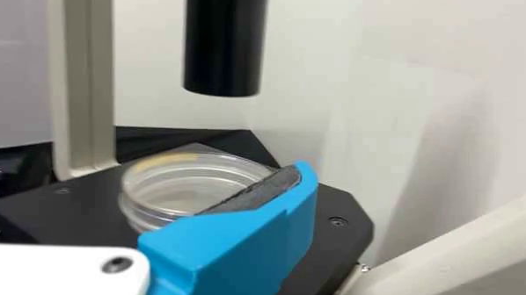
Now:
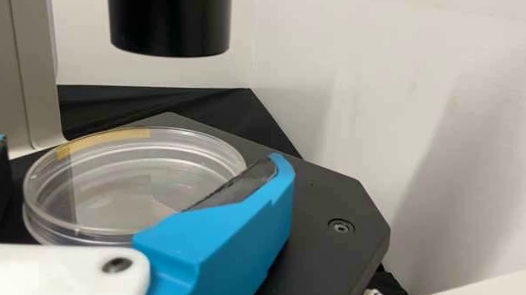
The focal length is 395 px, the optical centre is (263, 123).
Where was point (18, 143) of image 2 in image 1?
[82, 164]
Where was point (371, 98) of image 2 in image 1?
[360, 135]
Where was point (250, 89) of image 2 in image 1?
[250, 131]
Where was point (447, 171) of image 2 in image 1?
[424, 194]
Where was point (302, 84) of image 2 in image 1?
[299, 124]
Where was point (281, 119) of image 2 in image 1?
[280, 157]
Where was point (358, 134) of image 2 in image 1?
[350, 166]
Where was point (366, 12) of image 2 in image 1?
[354, 62]
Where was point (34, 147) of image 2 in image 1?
[95, 167]
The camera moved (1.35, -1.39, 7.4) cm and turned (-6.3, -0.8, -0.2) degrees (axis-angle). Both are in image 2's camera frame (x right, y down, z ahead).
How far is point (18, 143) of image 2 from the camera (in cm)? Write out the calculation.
Match in image 1: (82, 164)
Lens distortion: small
Without the rotation = (82, 164) rotated by (6.3, 0.8, 0.2) degrees = (89, 120)
Parallax in x = 89 - 18 = 71 px
Pixels from centre = 89 - 263 = -174 px
Depth = (focal length * move right - pixels from centre * move ahead) / parallax = (395 * 1.35 - (-174) * 7.4) / 71 = (533.25 - (-1287.6)) / 71 = 1820.85 / 71 = 25.6 cm
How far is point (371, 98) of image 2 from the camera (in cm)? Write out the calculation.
Match in image 1: (360, 135)
Lens distortion: small
Without the rotation = (360, 135) rotated by (6.3, 0.8, 0.2) degrees = (366, 92)
Parallax in y = 92 - 98 = -6 px, too small to triangulate
Estimated depth ≈ 47.8 cm
